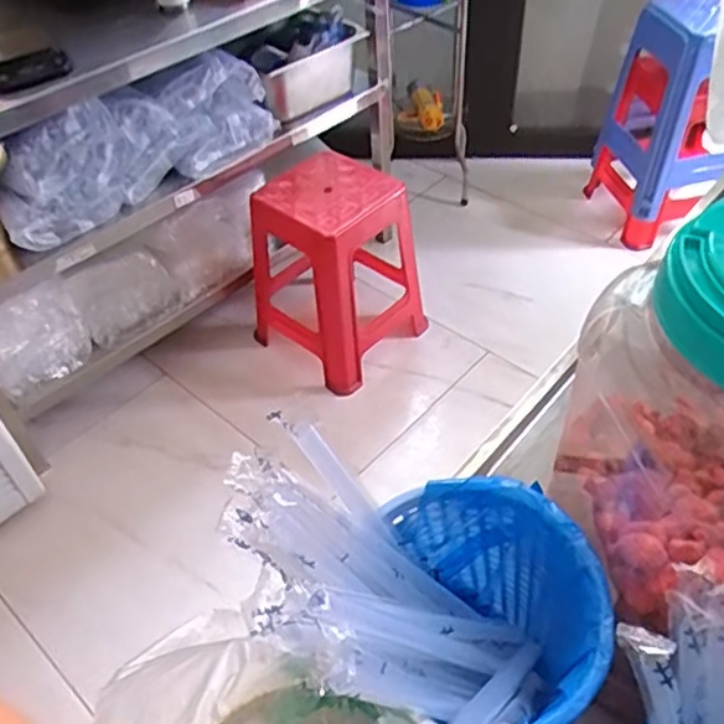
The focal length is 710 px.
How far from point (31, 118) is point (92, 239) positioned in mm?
262

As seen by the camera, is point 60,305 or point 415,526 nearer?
point 415,526

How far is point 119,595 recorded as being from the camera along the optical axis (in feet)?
4.805

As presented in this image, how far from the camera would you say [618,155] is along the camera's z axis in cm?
210.0

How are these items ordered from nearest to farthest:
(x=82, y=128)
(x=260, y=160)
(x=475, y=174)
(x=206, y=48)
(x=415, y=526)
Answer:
(x=415, y=526) < (x=82, y=128) < (x=206, y=48) < (x=260, y=160) < (x=475, y=174)

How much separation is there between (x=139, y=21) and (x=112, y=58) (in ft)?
0.525

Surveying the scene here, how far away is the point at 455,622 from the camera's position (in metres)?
0.438

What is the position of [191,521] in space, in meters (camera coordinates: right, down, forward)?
(-0.359, 0.336, 1.497)

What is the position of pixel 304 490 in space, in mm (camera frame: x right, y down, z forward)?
(-30, 67, 369)

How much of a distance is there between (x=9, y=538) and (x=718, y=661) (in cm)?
145.0

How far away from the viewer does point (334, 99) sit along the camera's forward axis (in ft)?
5.673

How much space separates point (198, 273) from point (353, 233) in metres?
0.418

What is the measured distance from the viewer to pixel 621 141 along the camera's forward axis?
2.058 meters

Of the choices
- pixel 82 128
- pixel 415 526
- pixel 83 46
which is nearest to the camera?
pixel 415 526

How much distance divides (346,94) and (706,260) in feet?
5.115

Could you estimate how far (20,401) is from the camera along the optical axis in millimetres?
1454

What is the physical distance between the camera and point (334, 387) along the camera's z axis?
1694 mm

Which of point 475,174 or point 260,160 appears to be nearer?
point 260,160

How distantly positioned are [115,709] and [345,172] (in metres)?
1.400

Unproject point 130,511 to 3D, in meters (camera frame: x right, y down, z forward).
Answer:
(-0.497, 0.321, 1.526)

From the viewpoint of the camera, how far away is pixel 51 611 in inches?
56.95

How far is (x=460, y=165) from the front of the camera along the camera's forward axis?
2.183 m
